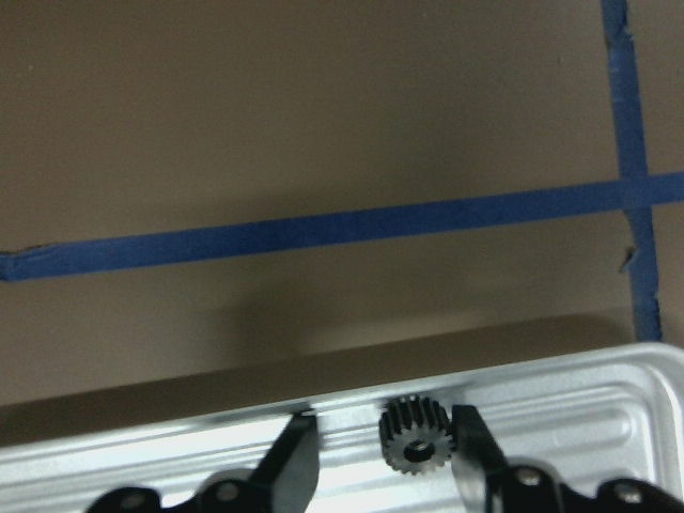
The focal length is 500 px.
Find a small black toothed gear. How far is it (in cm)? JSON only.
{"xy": [417, 442], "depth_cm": 14.9}
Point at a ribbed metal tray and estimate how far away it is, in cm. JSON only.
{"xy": [596, 414], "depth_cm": 16.6}
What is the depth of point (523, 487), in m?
0.11
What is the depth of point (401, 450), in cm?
14.6
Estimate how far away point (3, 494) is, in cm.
15.3
